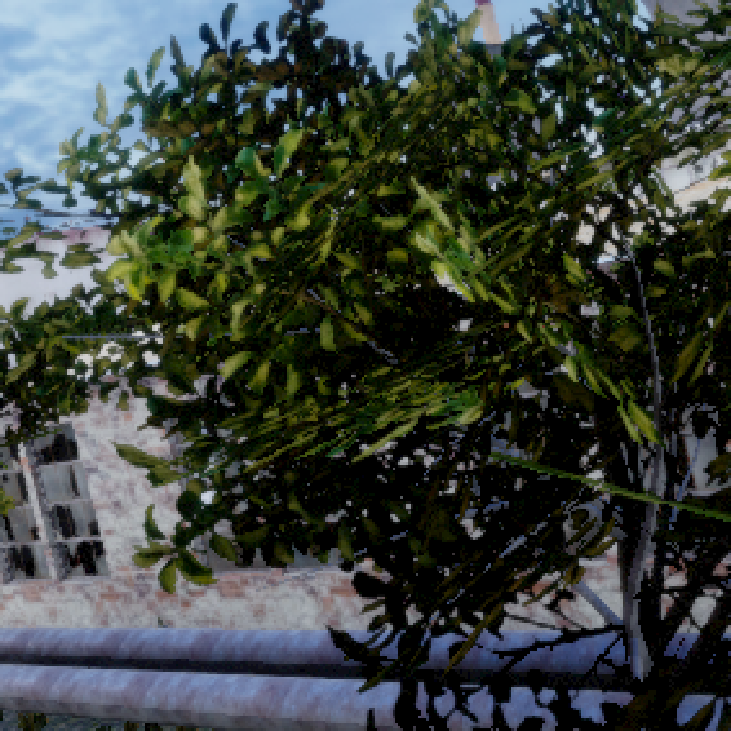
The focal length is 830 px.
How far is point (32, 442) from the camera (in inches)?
747

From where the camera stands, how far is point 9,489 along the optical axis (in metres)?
21.2

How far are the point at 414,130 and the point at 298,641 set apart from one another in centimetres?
977

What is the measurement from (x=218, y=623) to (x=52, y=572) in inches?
183

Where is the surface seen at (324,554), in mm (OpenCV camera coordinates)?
(-225, 1389, 6921)

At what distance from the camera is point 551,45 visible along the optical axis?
525cm

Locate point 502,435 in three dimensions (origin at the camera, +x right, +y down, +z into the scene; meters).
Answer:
(0.86, 0.39, 5.03)

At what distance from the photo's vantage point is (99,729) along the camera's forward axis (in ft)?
43.8

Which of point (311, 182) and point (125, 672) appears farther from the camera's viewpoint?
point (125, 672)

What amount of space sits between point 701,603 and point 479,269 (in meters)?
9.16

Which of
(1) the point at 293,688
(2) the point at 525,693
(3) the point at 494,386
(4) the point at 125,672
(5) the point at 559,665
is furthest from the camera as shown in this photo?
(4) the point at 125,672

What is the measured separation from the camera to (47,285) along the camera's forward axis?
8678 centimetres

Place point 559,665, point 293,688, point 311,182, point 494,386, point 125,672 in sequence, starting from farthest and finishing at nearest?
point 125,672 → point 293,688 → point 559,665 → point 311,182 → point 494,386

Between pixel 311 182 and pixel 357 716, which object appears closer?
pixel 311 182

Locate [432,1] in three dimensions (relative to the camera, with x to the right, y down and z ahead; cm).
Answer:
(30, -164, 353)

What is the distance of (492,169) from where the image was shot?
323 cm

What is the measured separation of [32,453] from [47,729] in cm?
577

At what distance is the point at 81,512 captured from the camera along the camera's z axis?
22315 millimetres

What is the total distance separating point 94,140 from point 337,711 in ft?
23.0

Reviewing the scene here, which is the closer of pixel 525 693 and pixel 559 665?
pixel 525 693

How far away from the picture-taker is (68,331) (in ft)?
14.9

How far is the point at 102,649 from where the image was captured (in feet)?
46.7

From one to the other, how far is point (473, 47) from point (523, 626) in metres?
10.2
